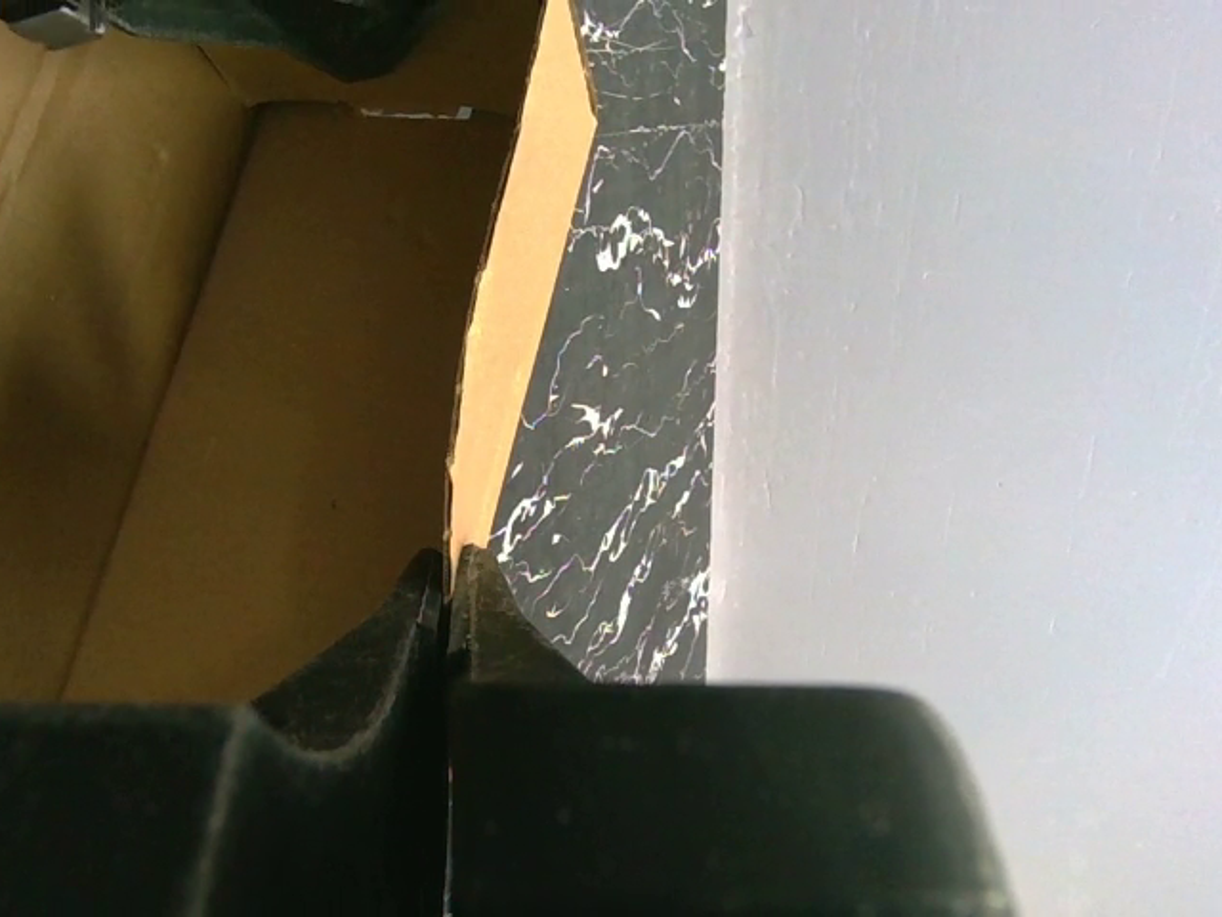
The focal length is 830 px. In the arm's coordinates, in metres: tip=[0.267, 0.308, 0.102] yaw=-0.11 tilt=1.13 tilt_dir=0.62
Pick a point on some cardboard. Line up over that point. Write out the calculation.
Cardboard: at (48, 495)
Where the gripper would land: (194, 510)
Error right in the picture ≈ -0.023 m
Error up in the picture ≈ 0.007 m
Picture right, in the arm's axes = (cos(yaw), sin(yaw)) = (cos(-0.11), sin(-0.11)) = (0.994, -0.110)
Picture up, in the arm's axes = (-sin(yaw), cos(yaw)) = (0.110, 0.994)
Move = error right * picture right + error up * picture up = -0.023 * (0.994, -0.110) + 0.007 * (0.110, 0.994) = (-0.022, 0.009) m
Target = tip + move = (0.267, 0.308) + (-0.022, 0.009) = (0.245, 0.317) m
Distance to move = sqrt((-0.022)^2 + 0.009^2) = 0.024 m
Lined up before the move (within 0.02 m)? 0.024 >= 0.02, so no
